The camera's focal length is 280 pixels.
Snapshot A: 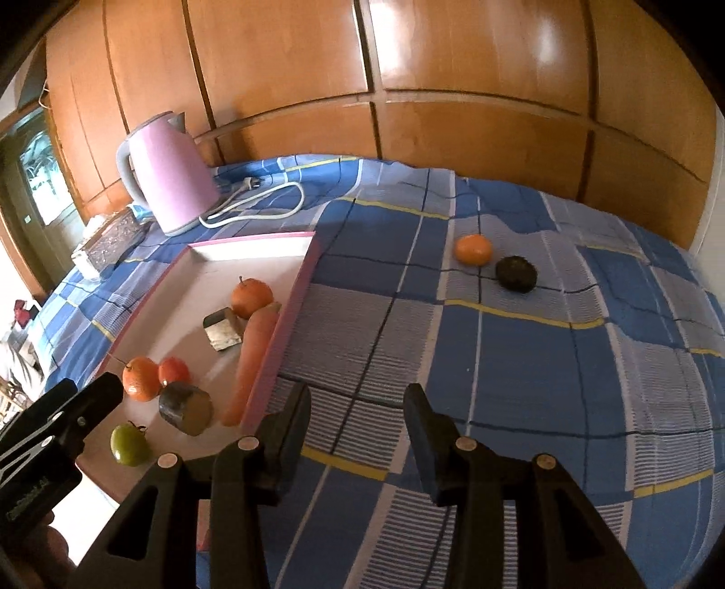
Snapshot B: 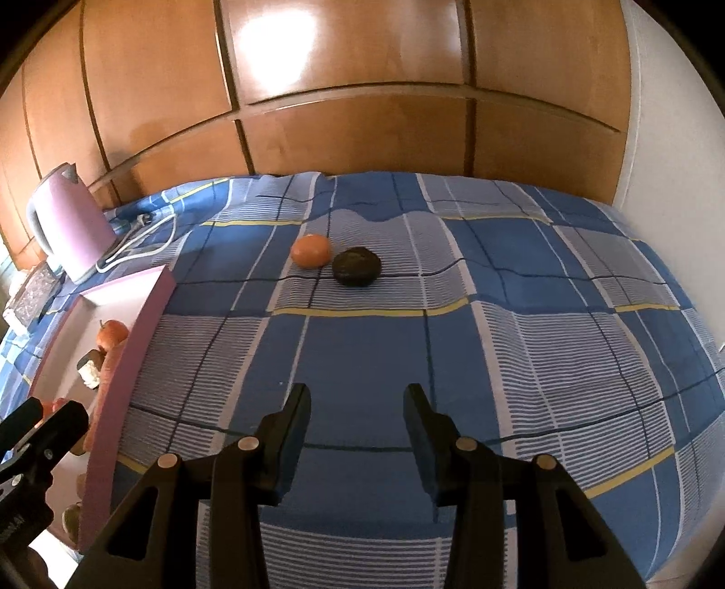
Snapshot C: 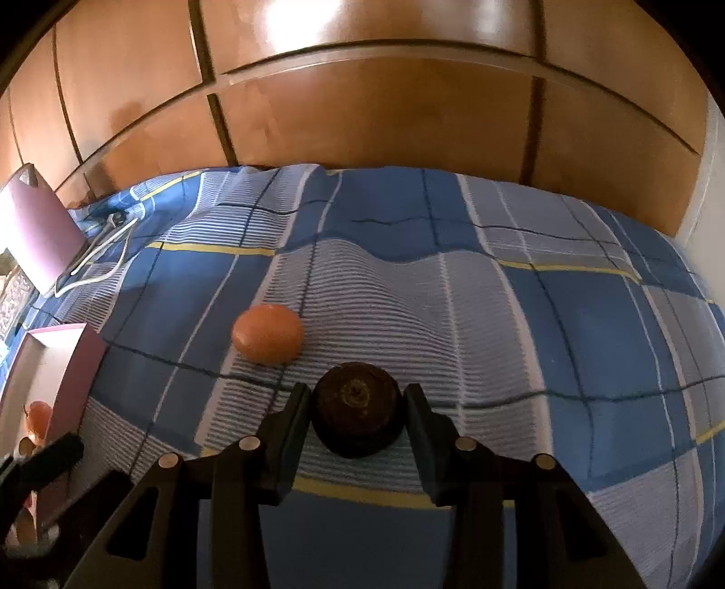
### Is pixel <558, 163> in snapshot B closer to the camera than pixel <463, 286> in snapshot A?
No

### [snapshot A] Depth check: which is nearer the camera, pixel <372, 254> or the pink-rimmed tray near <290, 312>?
pink-rimmed tray near <290, 312>

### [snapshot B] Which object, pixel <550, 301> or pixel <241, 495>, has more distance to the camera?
pixel <550, 301>

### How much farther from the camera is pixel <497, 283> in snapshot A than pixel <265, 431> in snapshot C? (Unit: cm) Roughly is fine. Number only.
16

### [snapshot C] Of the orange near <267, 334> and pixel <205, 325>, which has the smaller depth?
orange near <267, 334>

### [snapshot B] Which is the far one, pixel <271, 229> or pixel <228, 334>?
pixel <271, 229>

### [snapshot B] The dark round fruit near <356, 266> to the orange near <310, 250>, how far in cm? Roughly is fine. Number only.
5

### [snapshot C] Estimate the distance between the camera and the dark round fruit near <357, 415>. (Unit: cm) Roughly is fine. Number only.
10

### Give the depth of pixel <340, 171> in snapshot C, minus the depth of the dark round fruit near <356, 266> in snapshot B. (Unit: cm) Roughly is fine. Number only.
5

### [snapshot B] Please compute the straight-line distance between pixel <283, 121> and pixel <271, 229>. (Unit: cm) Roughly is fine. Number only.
22

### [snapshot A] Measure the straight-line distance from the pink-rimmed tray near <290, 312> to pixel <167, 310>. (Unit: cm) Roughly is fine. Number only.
17

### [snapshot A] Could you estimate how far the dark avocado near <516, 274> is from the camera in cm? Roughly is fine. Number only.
23

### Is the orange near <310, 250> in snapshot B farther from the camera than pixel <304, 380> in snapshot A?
Yes

